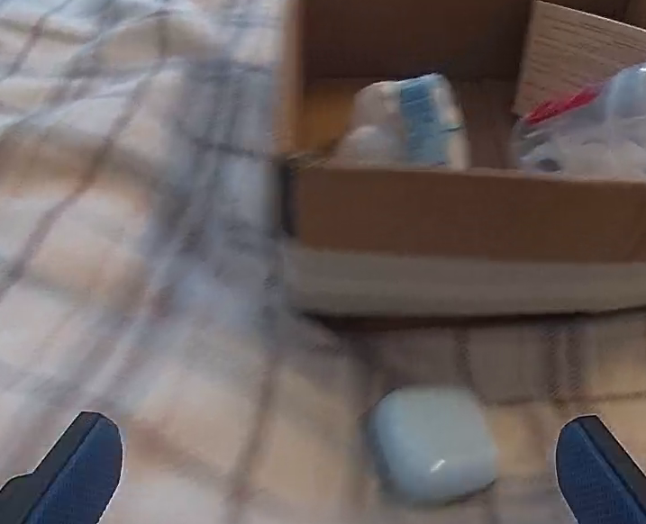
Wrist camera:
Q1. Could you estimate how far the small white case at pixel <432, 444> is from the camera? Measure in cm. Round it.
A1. The depth is 20 centimetres.

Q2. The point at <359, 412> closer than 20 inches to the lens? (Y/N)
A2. Y

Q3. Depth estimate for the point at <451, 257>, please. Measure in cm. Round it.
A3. 20 centimetres.

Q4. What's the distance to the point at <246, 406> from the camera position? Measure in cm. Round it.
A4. Looks like 18 centimetres.

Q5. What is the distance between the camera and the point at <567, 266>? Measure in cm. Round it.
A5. Around 20 centimetres.

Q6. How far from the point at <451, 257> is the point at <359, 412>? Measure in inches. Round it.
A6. That's roughly 3 inches.

